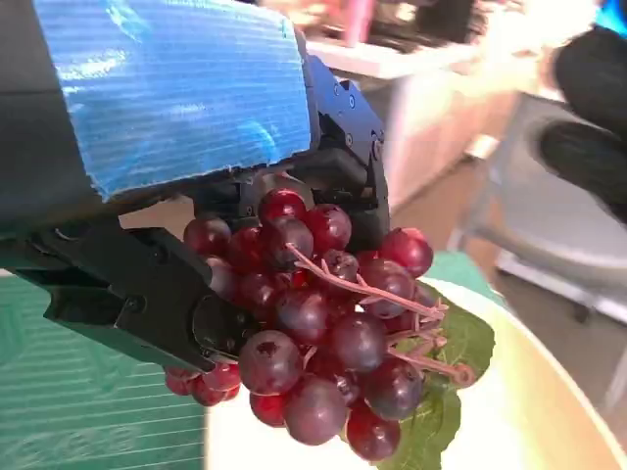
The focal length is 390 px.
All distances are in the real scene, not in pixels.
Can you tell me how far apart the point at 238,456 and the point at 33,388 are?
7.09 inches

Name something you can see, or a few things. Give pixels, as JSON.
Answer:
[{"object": "green leaf", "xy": [436, 416]}]

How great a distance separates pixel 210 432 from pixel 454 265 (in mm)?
352

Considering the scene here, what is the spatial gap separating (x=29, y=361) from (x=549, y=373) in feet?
1.311

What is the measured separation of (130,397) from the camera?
0.286 metres

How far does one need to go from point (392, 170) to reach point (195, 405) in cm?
136.3

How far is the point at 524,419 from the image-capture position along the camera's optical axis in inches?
11.03

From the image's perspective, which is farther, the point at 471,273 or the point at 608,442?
the point at 471,273

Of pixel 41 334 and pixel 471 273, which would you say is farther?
pixel 471 273

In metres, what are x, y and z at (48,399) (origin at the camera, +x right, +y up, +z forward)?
(-0.193, -0.119, 0.279)

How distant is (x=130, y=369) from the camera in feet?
1.002

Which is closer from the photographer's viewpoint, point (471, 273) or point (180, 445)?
point (180, 445)

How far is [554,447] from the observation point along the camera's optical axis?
256 millimetres

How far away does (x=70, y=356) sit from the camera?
311 millimetres

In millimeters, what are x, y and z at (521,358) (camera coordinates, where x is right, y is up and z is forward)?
(163, -94, 296)

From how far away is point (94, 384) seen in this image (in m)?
0.292

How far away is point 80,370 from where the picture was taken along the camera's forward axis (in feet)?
0.988

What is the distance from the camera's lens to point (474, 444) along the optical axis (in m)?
0.268
